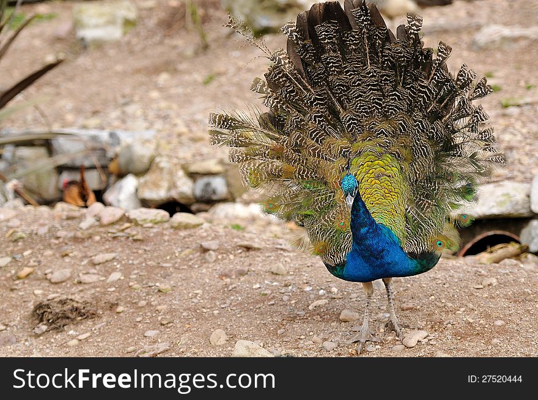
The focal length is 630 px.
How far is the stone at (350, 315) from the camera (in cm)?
461.7
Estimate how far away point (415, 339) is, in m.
4.141
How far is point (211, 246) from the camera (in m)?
5.707
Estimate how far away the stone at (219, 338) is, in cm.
436.7
